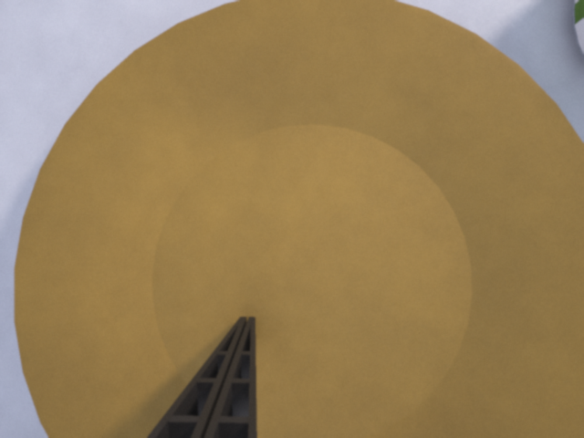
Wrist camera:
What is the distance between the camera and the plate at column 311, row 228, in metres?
0.14 metres
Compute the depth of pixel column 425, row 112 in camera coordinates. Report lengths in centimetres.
13 centimetres
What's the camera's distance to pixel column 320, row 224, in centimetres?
14 centimetres
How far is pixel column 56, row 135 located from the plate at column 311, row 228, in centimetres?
12 centimetres
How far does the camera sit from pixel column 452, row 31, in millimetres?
128 millimetres
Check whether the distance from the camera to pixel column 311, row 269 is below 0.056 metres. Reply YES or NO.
NO
